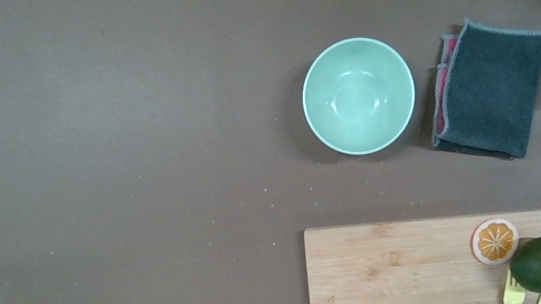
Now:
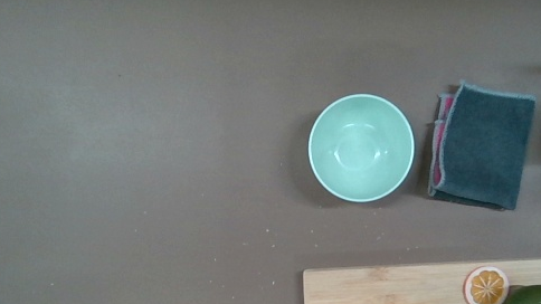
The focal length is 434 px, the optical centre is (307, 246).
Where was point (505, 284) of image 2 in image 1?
[515, 237]
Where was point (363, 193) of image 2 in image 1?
[362, 146]
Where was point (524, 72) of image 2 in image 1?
[535, 5]
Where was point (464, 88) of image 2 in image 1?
[468, 27]
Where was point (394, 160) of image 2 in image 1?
[394, 109]
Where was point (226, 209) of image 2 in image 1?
[222, 169]
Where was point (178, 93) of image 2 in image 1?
[165, 48]
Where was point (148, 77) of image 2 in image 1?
[132, 32]
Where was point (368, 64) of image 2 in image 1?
[364, 6]
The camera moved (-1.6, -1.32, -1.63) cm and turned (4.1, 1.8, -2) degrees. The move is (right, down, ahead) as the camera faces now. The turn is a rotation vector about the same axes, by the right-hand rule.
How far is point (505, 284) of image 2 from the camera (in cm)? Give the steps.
Same point in image 1: (515, 237)
Lens distortion: small
With the camera's turn undone = (515, 237) rotated by (-4.1, -1.8, 2) degrees = (498, 275)
Parallax in y = 275 - 284 = -9 px, too small to triangulate
Estimated depth ~ 54.9 cm
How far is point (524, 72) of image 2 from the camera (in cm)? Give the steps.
Same point in image 1: (535, 5)
Lens distortion: small
With the camera's turn undone = (535, 5) rotated by (-4.1, -1.8, 2) degrees = (518, 55)
Parallax in y = 55 - 72 = -17 px
Pixels from centre = 55 - 246 = -191 px
Depth = (focal length * move down - pixels from centre * move ahead) / parallax = (434 * (-1.32) - (-191) * (-1.63)) / (-17) = (-572.88 - 311.33) / (-17) = -884.21 / (-17) = 52.0 cm
